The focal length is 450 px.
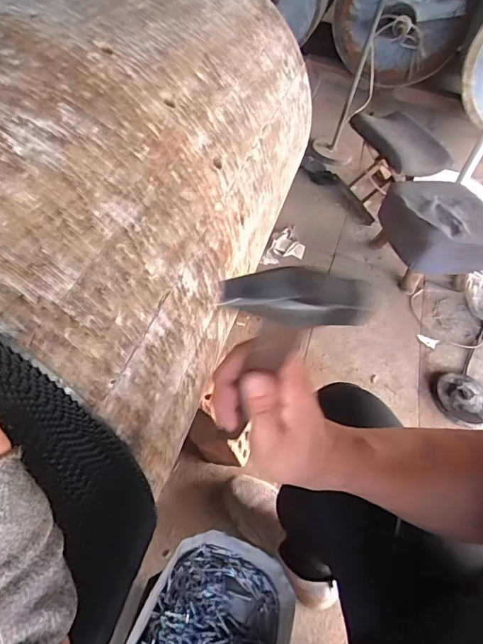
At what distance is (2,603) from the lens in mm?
222

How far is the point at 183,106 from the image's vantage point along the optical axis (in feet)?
1.79

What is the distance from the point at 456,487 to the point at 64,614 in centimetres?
31.1

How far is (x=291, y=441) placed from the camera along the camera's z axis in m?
0.34

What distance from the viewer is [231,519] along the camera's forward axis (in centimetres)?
88.7

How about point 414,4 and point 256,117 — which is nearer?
point 256,117

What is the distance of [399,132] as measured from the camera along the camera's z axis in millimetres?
1435

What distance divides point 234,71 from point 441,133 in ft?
5.62

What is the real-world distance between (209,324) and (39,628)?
14.15 inches

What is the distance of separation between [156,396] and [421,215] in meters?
1.05

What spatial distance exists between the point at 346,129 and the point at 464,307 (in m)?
0.84

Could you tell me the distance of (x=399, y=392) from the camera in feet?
3.73

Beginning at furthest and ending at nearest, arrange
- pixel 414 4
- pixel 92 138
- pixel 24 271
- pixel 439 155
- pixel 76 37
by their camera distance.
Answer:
pixel 414 4 → pixel 439 155 → pixel 76 37 → pixel 92 138 → pixel 24 271

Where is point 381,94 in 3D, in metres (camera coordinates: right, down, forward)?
(0.683, -1.110, 2.101)

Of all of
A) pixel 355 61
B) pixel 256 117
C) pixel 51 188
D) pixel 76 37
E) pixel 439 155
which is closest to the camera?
pixel 51 188

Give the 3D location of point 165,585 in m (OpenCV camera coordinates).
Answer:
(-0.077, 0.266, 0.481)

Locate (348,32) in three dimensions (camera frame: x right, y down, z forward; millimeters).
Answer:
(489, -1321, 1945)

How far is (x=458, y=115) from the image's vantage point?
2.06 meters

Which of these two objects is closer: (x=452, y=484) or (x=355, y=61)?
(x=452, y=484)

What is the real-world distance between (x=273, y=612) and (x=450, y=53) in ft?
7.87

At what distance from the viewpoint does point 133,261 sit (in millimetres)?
425

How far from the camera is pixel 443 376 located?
1172mm
